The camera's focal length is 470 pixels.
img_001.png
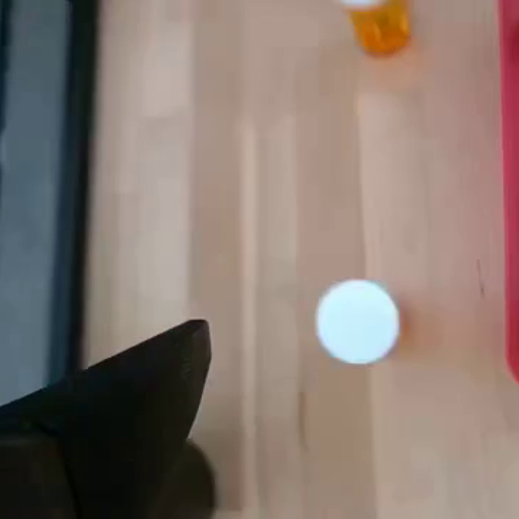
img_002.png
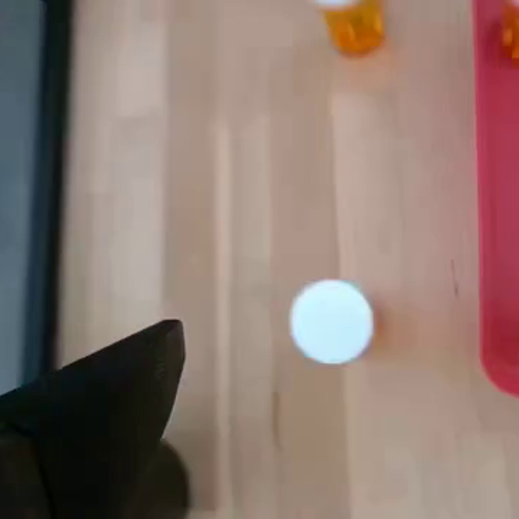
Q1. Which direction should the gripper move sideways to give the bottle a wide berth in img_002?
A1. left

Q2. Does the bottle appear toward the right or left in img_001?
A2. right

